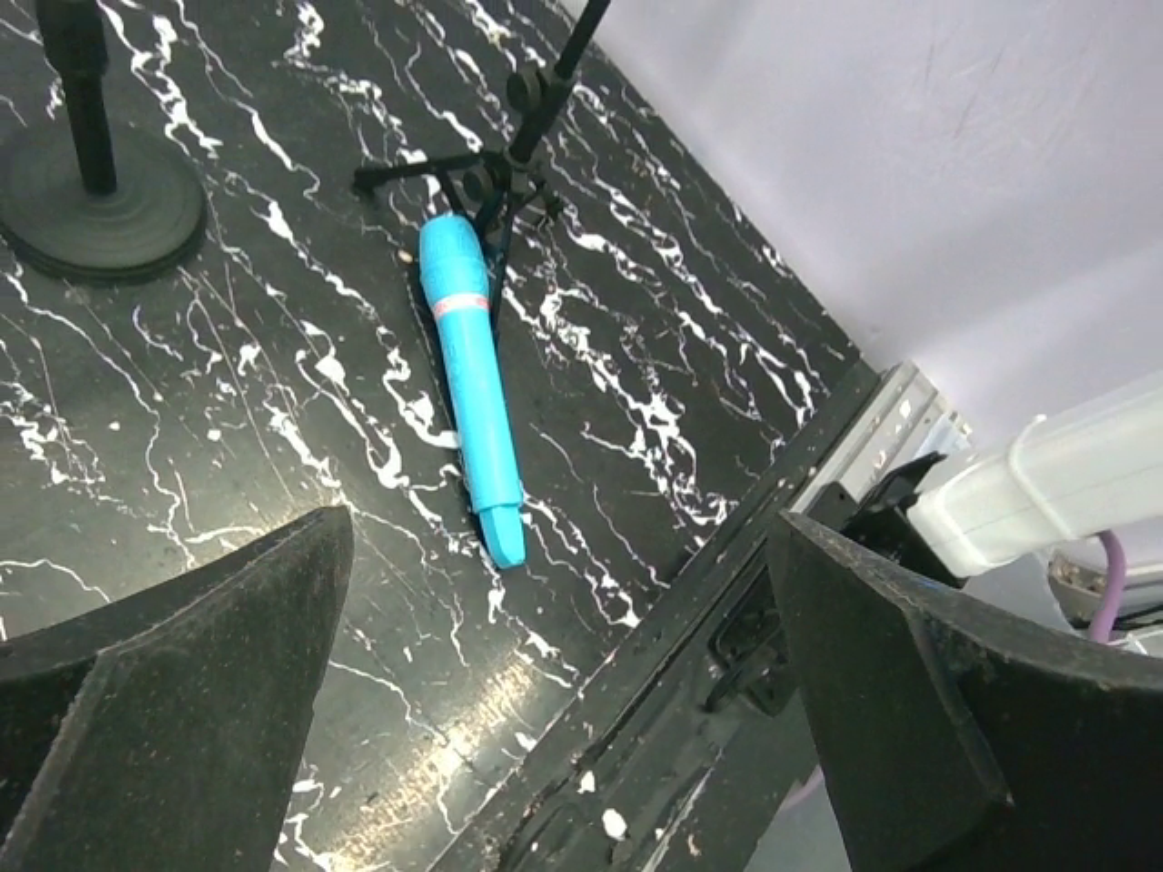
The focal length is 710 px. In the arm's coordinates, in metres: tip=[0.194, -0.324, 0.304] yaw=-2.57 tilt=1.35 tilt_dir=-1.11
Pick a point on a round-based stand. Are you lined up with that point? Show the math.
Round-based stand: pixel (139, 231)
Going straight down, the gripper lands at: (328, 681)
Gap right in the image ≈ -0.144 m
Gap up in the image ≈ 0.238 m
Image right, in the arm's axes = (cos(yaw), sin(yaw)) = (cos(-2.57), sin(-2.57)) = (-0.841, -0.541)
Image up, in the arm's axes = (-sin(yaw), cos(yaw)) = (0.541, -0.841)
Move = gap right · image right + gap up · image up = -0.144 · (-0.841, -0.541) + 0.238 · (0.541, -0.841) = (0.250, -0.122) m
New position = tip + move = (0.194, -0.324) + (0.250, -0.122) = (0.444, -0.446) m
Distance to move = √(0.250² + (-0.122)²) = 0.278 m
Lined up (within 0.02 m)? 0.278 ≥ 0.02, so no
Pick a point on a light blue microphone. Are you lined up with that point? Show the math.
Light blue microphone: pixel (455, 273)
Going straight down, the gripper lands at: (328, 681)
Gap right in the image ≈ 0.037 m
Gap up in the image ≈ 0.250 m
Image right, in the arm's axes = (cos(yaw), sin(yaw)) = (cos(-2.57), sin(-2.57)) = (-0.841, -0.541)
Image up, in the arm's axes = (-sin(yaw), cos(yaw)) = (0.541, -0.841)
Move = gap right · image right + gap up · image up = 0.037 · (-0.841, -0.541) + 0.250 · (0.541, -0.841) = (0.104, -0.230) m
New position = tip + move = (0.194, -0.324) + (0.104, -0.230) = (0.298, -0.554) m
Distance to move = √(0.104² + (-0.230)²) = 0.252 m
Lined up (within 0.02 m)? 0.252 ≥ 0.02, so no
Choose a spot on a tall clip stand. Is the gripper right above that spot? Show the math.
Tall clip stand: pixel (502, 182)
Going straight down, the gripper lands at: (328, 681)
Gap right in the image ≈ 0.049 m
Gap up in the image ≈ 0.292 m
Image right, in the arm's axes = (cos(yaw), sin(yaw)) = (cos(-2.57), sin(-2.57)) = (-0.841, -0.541)
Image up, in the arm's axes = (-sin(yaw), cos(yaw)) = (0.541, -0.841)
Move = gap right · image right + gap up · image up = 0.049 · (-0.841, -0.541) + 0.292 · (0.541, -0.841) = (0.117, -0.272) m
New position = tip + move = (0.194, -0.324) + (0.117, -0.272) = (0.311, -0.596) m
Distance to move = √(0.117² + (-0.272)²) = 0.296 m
Lined up (within 0.02 m)? 0.296 ≥ 0.02, so no
